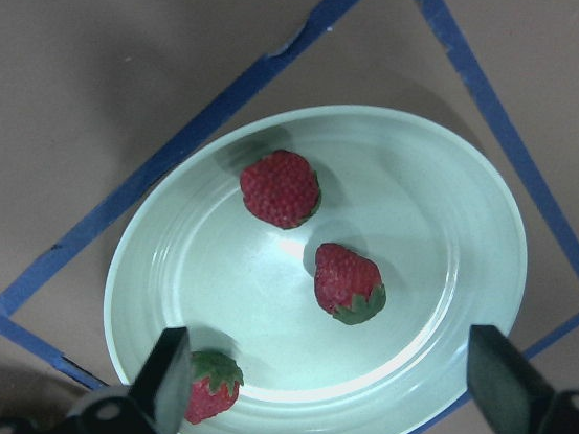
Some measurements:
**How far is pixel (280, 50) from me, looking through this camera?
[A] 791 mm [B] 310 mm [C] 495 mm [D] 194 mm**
[D]

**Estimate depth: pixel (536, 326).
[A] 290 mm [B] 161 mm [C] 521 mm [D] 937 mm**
[A]

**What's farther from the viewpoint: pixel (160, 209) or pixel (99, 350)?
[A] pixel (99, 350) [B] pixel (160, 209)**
[A]

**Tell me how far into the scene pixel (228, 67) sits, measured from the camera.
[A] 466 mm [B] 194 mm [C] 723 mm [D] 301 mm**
[B]

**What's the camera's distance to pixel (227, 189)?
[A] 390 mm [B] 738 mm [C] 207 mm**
[C]

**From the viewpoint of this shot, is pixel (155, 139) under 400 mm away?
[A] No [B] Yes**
[B]

